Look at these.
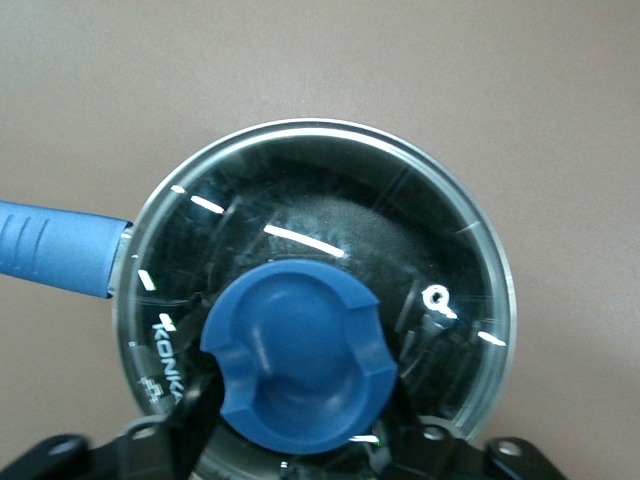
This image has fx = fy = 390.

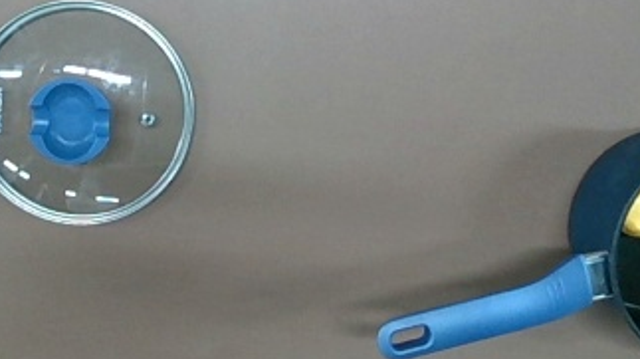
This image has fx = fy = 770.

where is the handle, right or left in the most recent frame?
Right
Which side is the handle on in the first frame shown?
Left
